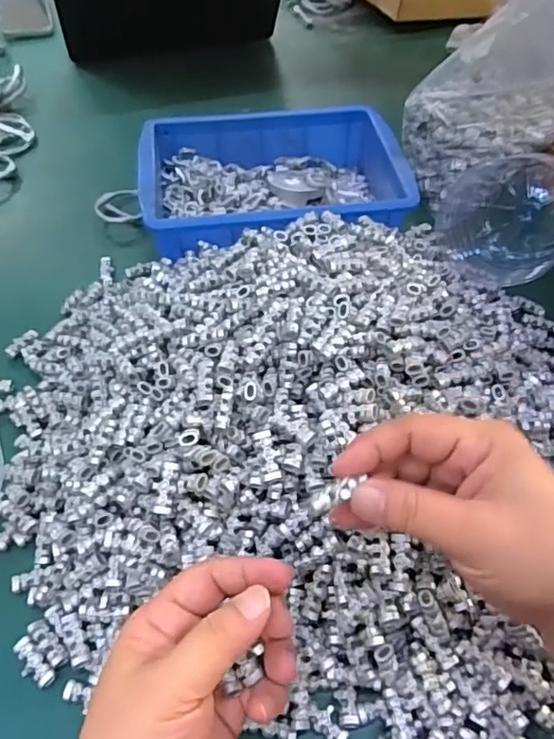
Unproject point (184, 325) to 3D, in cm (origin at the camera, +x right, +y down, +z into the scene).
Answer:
(-6.5, -3.1, 39.7)

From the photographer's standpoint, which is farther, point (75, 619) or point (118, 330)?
point (118, 330)

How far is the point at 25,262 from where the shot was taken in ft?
1.886

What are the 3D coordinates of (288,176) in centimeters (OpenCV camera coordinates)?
(1.2, -19.3, 56.3)

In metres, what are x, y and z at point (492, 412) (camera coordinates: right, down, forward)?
(0.135, 0.027, 0.354)

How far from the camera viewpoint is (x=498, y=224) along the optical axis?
1.795 ft

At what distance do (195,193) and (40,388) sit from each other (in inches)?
9.80

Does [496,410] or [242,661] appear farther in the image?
[496,410]

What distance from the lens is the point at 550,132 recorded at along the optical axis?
22.05 inches

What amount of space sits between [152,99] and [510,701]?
2.546 feet

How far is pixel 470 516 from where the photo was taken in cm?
22.7

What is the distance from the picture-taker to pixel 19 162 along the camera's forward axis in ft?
2.126

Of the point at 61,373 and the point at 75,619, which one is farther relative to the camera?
the point at 61,373

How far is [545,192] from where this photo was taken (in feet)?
1.701

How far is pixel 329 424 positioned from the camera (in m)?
0.329

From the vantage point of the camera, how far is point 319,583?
1.038 feet

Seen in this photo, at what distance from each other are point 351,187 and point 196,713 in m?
0.511

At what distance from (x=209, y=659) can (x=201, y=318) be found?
23.2cm

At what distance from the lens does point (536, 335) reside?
47.5 centimetres

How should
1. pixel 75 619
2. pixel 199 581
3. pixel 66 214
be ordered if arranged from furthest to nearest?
pixel 66 214
pixel 75 619
pixel 199 581

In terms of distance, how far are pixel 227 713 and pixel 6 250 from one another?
0.498m

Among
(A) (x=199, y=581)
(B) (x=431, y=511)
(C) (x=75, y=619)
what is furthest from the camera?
(C) (x=75, y=619)

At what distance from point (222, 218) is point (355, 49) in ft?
1.907
